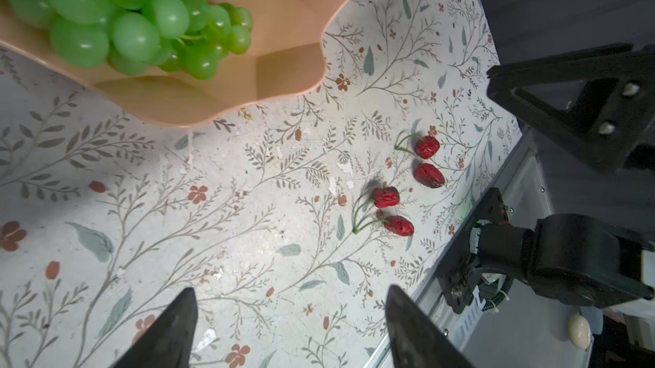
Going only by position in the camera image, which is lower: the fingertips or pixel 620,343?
Pixel 620,343 is lower in the camera image.

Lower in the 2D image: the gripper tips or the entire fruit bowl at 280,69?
The gripper tips are lower in the 2D image.

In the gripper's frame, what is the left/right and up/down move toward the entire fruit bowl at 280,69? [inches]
The sideways and vertical offset from the gripper's axis to the entire fruit bowl at 280,69 is 0.2 in left and 2.0 in up.

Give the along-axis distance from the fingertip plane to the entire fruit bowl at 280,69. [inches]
To be level with the entire fruit bowl at 280,69, the gripper must still advance 5.2 in.

